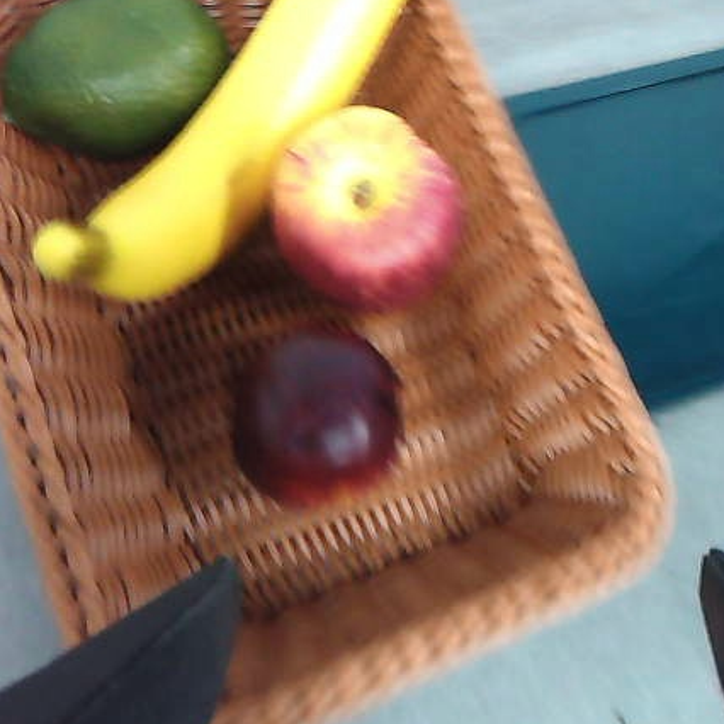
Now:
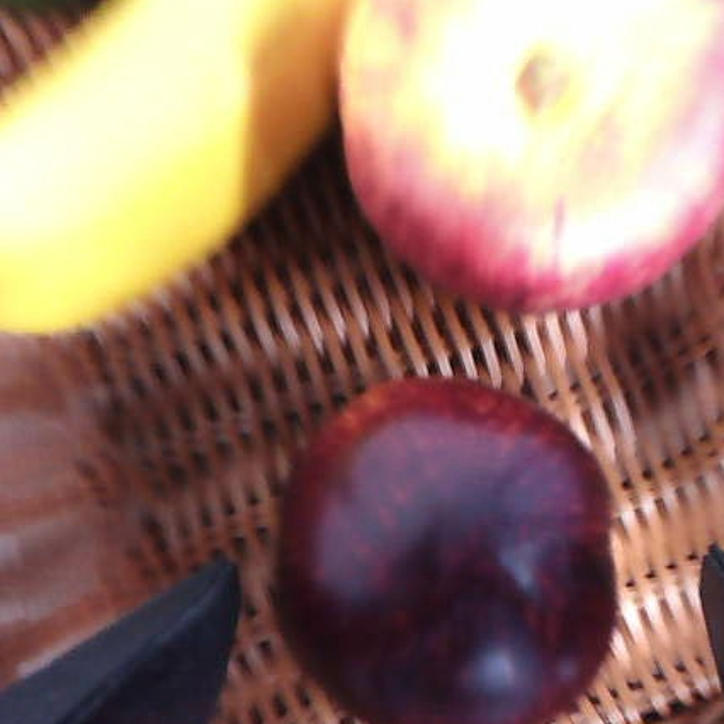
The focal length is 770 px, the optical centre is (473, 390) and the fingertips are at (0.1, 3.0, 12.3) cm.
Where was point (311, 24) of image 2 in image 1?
[258, 169]
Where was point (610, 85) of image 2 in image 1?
[390, 198]
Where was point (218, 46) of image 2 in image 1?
[214, 176]
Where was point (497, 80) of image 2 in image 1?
[342, 192]
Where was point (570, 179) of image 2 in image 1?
[375, 235]
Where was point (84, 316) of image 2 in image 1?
[143, 294]
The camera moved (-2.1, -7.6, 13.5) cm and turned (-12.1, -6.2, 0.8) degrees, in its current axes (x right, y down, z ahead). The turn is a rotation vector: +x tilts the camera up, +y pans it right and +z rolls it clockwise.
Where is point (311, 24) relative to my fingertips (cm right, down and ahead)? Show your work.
Match in image 1: (258, 169)
Lens distortion: small
Corrected for the turn = (258, 169) rotated by (12.1, 6.2, -0.8) degrees = (327, -10)
Shift in y = -10 - 24 = -34 px
Pixels from centre = -10 - 390 = -400 px
Depth = (focal length * move down - pixels from centre * move ahead) / shift = (770 * (-7.6) - (-400) * 13.5) / (-34) = (-5852 - (-5400)) / (-34) = -452 / (-34) = 13.3 cm
Right of the camera = (x - centre x) * depth / focal length = (311 - 473) * 13.3 / 770 = -2.8 cm
Down from the camera = (y - centre y) * depth / focal length = (24 - 390) * 13.3 / 770 = -6.3 cm
Offset = (right, down, depth) - fingertips = (-2.8, -6.3, 13.3) - (0.1, 3.0, 12.3) = (-2.9, -9.3, 1.0) cm
Is that point where the fingertips would close? no
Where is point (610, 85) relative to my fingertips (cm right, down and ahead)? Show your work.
Match in image 1: (390, 198)
Lens distortion: small
Corrected for the turn = (390, 198) rotated by (12.1, 6.2, -0.8) degrees = (467, 15)
Shift in x = 467 - 610 = -143 px
Pixels from centre = 467 - 473 = -6 px
Depth = (focal length * move right - pixels from centre * move ahead) / shift = (770 * (-2.1) - (-6) * 13.5) / (-143) = (-1617 - (-81)) / (-143) = -1536 / (-143) = 10.7 cm
Right of the camera = (x - centre x) * depth / focal length = (610 - 473) * 10.7 / 770 = 1.9 cm
Down from the camera = (y - centre y) * depth / focal length = (85 - 390) * 10.7 / 770 = -4.2 cm
Offset = (right, down, depth) - fingertips = (1.9, -4.2, 10.7) - (0.1, 3.0, 12.3) = (1.8, -7.2, -1.6) cm
Is that point where the fingertips would close? no
